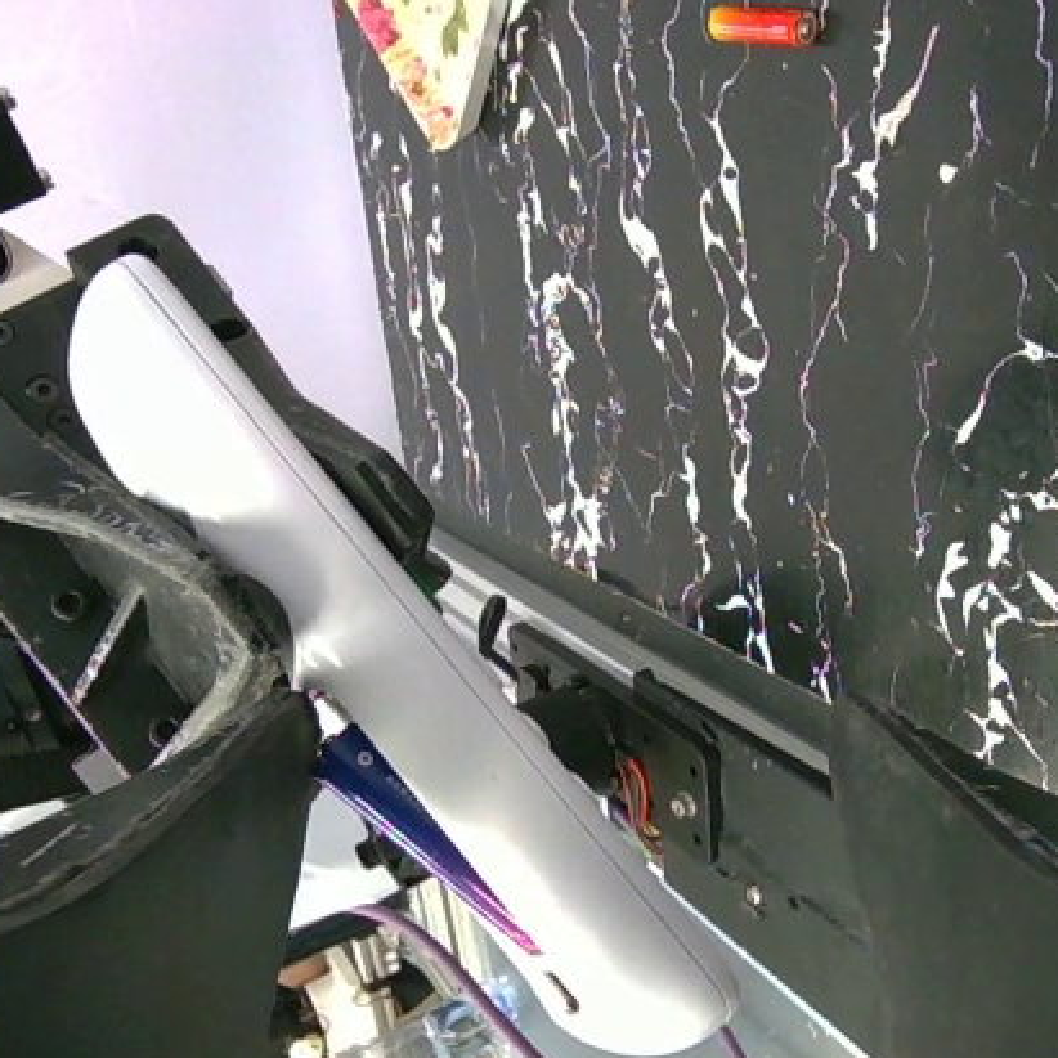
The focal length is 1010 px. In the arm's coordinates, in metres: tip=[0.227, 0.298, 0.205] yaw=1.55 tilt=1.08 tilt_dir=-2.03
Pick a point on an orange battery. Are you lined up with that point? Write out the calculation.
Orange battery: pixel (763, 27)
Spot straight below the gripper: (579, 716)
Error right in the picture ≈ -0.180 m (measured parallel to the ground, though from here the point appears right of the landing spot)
Error up in the picture ≈ 0.095 m
Picture right, in the arm's axes = (cos(yaw), sin(yaw)) = (cos(1.55), sin(1.55)) = (0.021, 1.000)
Picture up, in the arm's axes = (-sin(yaw), cos(yaw)) = (-1.000, 0.021)
Move = error right × picture right + error up × picture up = -0.180 × (0.021, 1.000) + 0.095 × (-1.000, 0.021) = (-0.099, -0.178) m
Goal = tip + move = (0.227, 0.298) + (-0.099, -0.178) = (0.128, 0.120) m
Length of the move = √((-0.099)² + (-0.178)²) = 0.204 m
Lined up (within 0.02 m)? 0.204 ≥ 0.02, so no
